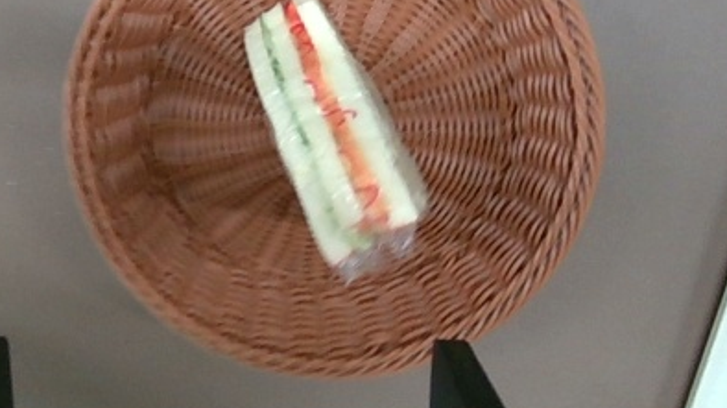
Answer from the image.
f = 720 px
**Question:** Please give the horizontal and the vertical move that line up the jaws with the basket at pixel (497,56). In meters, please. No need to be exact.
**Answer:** right by 0.14 and up by 0.05

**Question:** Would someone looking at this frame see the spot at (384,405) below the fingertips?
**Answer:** yes

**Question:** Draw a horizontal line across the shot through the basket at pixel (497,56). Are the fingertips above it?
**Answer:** no

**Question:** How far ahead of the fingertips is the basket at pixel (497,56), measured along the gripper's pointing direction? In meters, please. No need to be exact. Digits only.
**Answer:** 0.26

